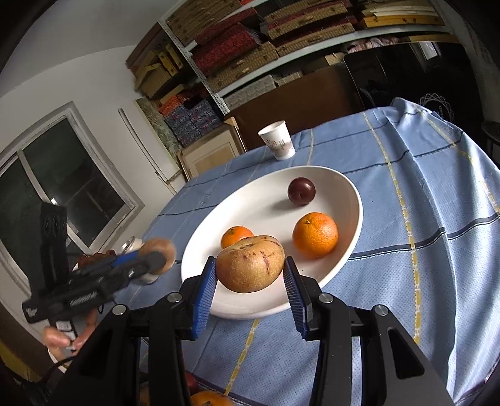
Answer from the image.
- With y measured downward from the top of the image, whose center has the lower y number, the speckled tan pear or the dark plum?
= the dark plum
- If a fog effect that thickens with distance were added to this image, which of the speckled tan pear or the dark plum would stay more clearly visible?
= the speckled tan pear
- If the lens is focused on the speckled tan pear, should I tell the photographer to turn the focus farther or nearer to sharpen the dark plum?
= farther
